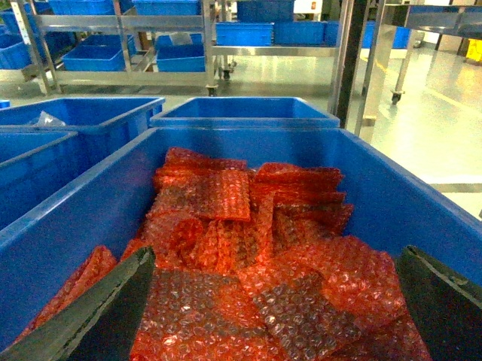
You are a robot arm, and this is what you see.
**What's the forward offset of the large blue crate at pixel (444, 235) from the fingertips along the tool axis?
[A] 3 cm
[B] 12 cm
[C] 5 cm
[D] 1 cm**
B

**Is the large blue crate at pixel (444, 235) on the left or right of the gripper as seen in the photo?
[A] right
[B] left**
A

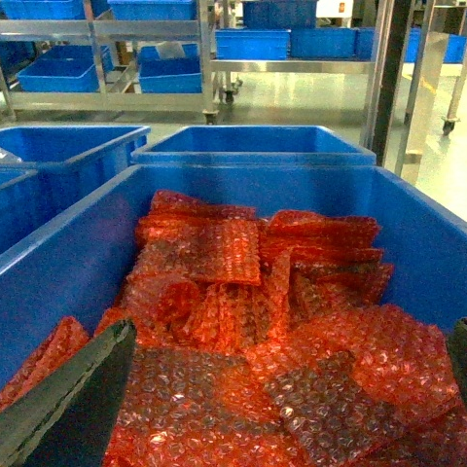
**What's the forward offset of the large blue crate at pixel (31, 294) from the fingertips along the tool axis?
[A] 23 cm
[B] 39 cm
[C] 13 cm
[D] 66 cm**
C

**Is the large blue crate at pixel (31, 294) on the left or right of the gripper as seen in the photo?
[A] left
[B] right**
A

